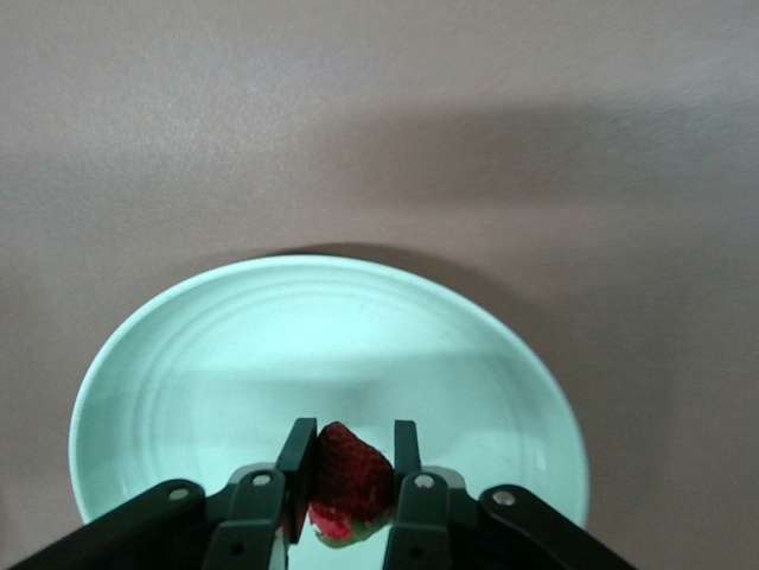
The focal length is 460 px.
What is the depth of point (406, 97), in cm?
15.5
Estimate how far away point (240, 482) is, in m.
0.12
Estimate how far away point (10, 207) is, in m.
0.17
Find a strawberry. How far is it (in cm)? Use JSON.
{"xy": [351, 499], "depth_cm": 13.2}
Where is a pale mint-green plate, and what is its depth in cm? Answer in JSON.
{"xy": [196, 391], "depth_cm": 18.8}
